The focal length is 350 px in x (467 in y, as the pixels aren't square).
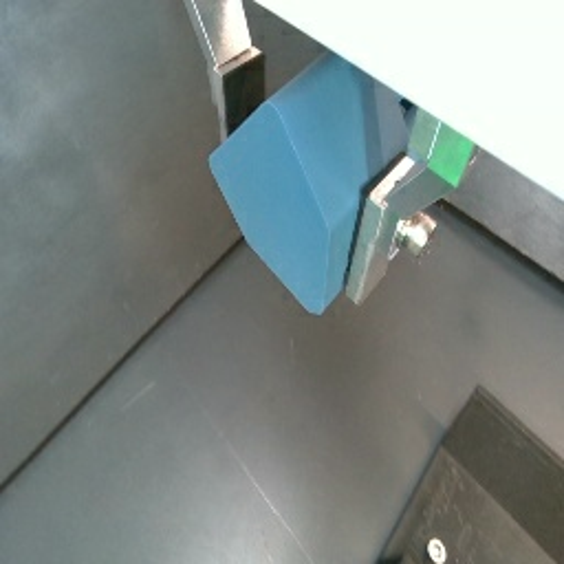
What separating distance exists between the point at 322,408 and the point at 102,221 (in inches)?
7.82

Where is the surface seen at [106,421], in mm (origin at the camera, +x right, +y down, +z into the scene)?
(-130, 80, 264)

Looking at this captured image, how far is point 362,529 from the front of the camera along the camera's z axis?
0.222 metres

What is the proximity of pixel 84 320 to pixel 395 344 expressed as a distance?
0.242m

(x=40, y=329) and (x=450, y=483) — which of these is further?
(x=40, y=329)

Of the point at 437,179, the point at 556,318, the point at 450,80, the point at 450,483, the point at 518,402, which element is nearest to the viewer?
the point at 450,80

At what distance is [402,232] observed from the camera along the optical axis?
11.4cm

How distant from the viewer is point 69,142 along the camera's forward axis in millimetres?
250

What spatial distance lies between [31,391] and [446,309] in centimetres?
32.2

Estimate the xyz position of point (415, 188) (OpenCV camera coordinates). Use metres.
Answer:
(0.042, -0.022, 0.103)

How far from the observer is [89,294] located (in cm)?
26.3

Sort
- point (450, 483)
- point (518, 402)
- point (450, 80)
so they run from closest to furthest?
1. point (450, 80)
2. point (450, 483)
3. point (518, 402)

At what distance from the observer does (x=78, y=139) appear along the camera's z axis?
25.3 cm

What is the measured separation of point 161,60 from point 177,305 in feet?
0.497

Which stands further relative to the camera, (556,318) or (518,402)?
(556,318)

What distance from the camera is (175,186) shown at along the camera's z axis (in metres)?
0.288

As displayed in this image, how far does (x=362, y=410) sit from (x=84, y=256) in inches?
8.88

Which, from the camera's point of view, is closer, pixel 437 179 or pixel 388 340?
pixel 437 179

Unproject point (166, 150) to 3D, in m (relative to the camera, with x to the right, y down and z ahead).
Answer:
(-0.089, -0.082, 0.282)

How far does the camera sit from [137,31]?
0.874ft

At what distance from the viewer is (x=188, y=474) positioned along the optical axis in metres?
0.244

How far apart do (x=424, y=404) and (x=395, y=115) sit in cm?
18.4

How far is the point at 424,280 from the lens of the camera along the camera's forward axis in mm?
295
